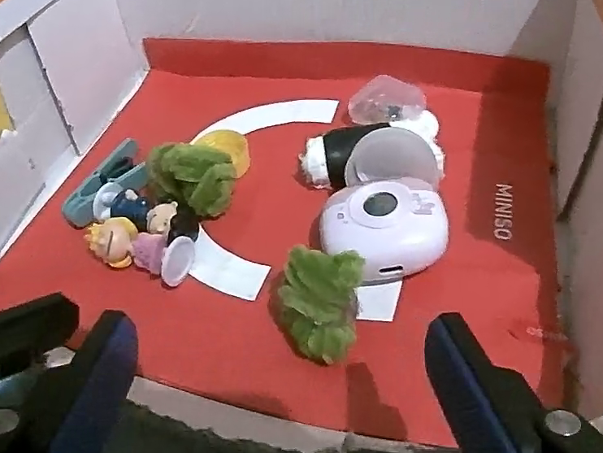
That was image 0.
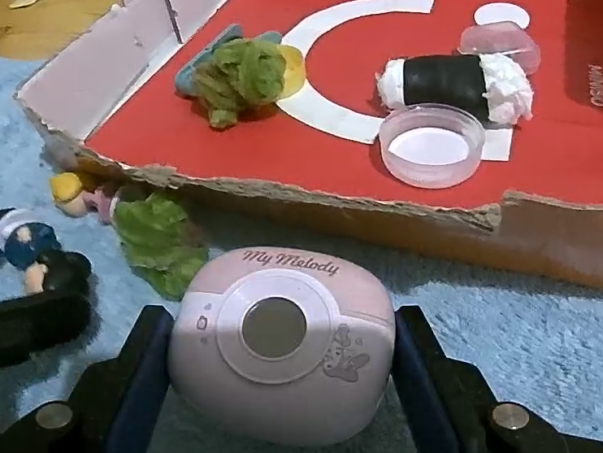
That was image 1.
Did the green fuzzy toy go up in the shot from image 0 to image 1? yes
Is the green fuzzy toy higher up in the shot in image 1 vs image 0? yes
